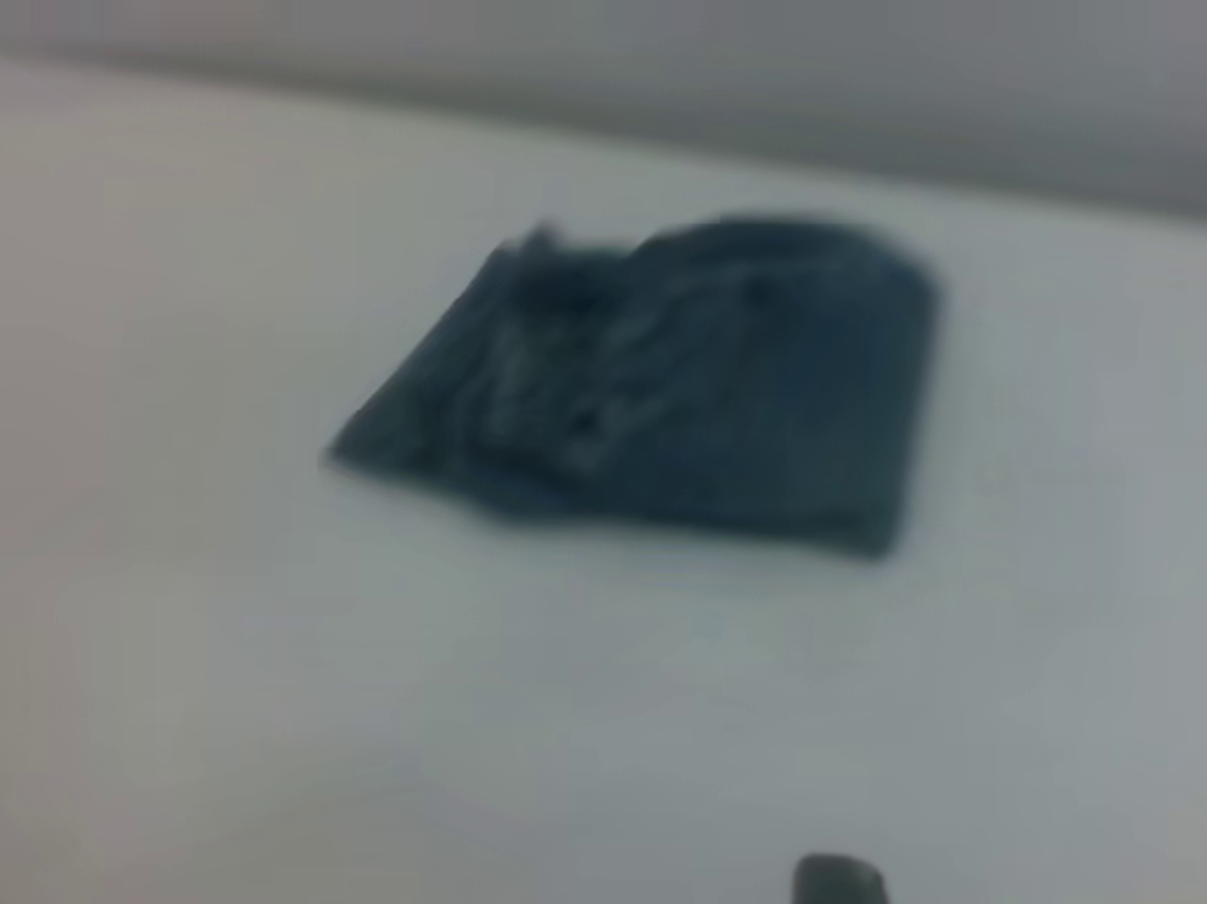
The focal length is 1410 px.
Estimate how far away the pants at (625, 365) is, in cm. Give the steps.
True size ≈ 26.4 cm
Opposite edges: (420, 343), (920, 397)
Size in pixels = √((920 - 420)² + (397 - 343)²) = 503 px
Depth = focal length × true size / size in pixels = 1410 × 26.4 / 503 = 74.0 cm
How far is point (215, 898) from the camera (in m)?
0.58
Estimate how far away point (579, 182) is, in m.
0.87
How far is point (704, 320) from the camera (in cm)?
70.6
